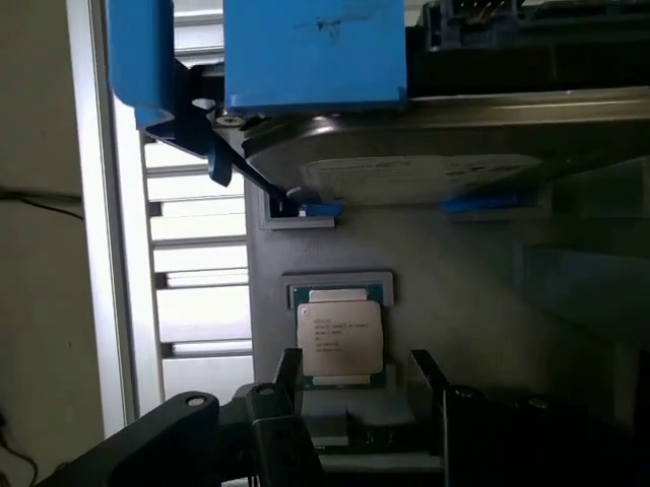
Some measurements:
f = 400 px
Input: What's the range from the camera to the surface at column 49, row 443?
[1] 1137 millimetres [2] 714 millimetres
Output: 1
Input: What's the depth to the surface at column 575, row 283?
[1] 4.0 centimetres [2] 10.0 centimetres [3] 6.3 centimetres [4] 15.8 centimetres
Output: 4
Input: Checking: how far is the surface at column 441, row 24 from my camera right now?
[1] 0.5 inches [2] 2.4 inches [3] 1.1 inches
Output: 2
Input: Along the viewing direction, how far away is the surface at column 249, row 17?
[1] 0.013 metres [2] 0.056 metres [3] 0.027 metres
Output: 2
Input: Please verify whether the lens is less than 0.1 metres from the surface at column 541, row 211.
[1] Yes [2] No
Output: 2
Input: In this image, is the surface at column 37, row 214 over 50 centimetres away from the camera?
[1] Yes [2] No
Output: 1
